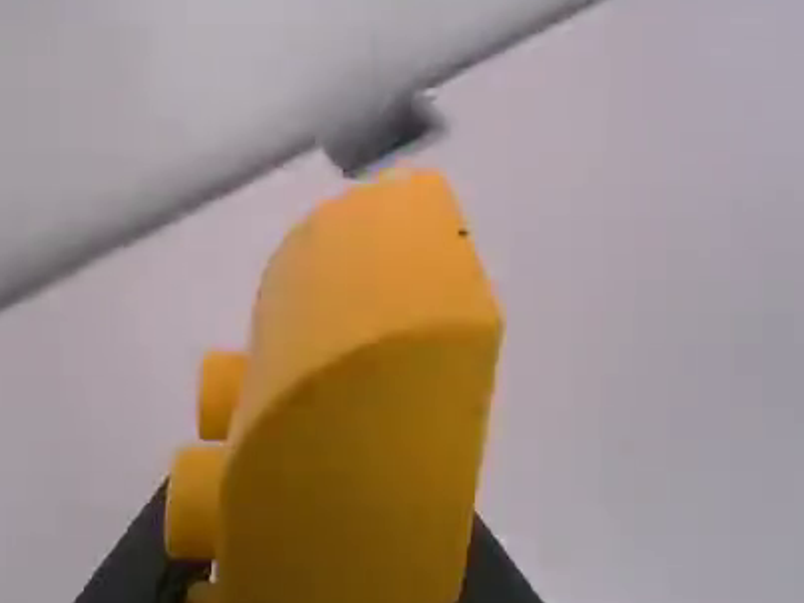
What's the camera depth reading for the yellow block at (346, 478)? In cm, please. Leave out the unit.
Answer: 5.9
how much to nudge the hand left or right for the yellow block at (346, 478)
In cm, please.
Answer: right by 0.3
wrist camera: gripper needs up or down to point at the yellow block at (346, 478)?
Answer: up
